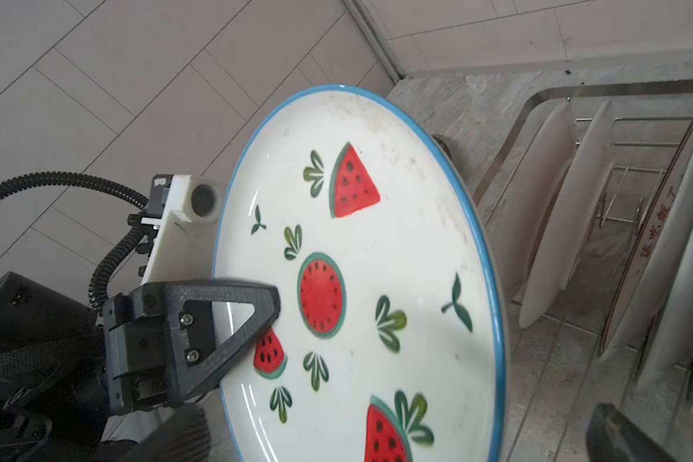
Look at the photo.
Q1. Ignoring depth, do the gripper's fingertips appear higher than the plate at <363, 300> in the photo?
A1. No

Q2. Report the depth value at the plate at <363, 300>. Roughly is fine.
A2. 18 cm

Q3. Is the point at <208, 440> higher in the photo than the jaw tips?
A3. No

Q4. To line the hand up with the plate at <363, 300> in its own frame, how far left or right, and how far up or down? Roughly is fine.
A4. Left: 1 cm, then down: 3 cm

